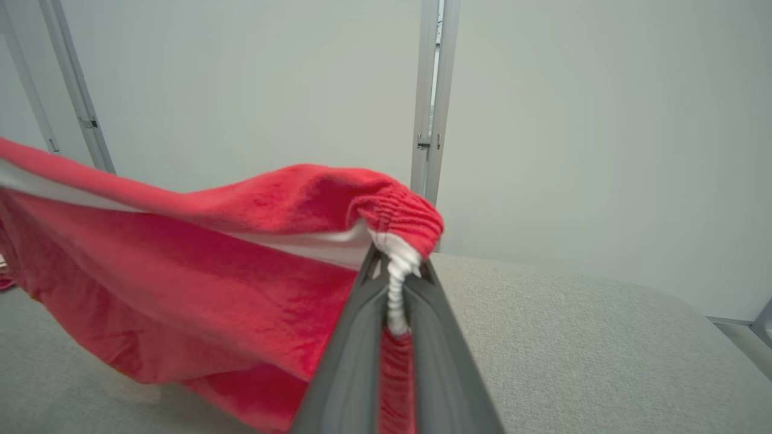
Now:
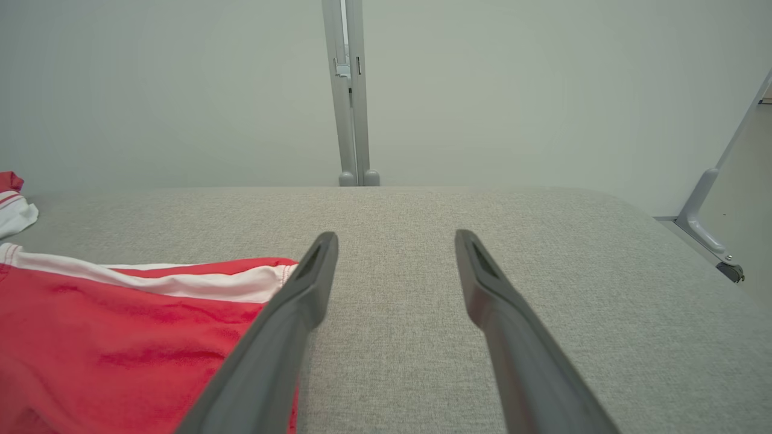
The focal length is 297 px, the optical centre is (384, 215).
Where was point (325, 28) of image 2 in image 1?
[414, 109]
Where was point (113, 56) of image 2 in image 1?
[241, 113]
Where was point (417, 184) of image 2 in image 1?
[476, 249]
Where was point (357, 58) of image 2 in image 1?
[438, 135]
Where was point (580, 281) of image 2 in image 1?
[637, 387]
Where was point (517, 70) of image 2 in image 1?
[587, 160]
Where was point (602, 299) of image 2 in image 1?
[657, 408]
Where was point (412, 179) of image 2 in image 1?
[472, 245]
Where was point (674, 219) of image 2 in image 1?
[750, 324]
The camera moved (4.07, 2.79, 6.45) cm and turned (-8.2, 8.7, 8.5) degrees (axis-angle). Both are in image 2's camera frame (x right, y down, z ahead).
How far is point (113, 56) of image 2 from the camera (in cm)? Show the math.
Same point in image 1: (241, 113)
Lens distortion: too large to triangulate
Estimated depth ~ 57.7 cm
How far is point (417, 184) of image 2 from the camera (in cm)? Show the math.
Same point in image 1: (476, 249)
Lens distortion: small
With the camera's turn undone = (476, 249) rotated by (8.2, -8.7, -8.5) degrees = (429, 196)
Shift in x = 429 - 417 = 12 px
Pixels from centre = 429 - 384 = 45 px
Depth = (focal length * move right - pixels from centre * move ahead) / shift = (297 * 4.07 - 45 * 6.45) / 12 = (1208.79 - 290.25) / 12 = 918.54 / 12 = 76.5 cm
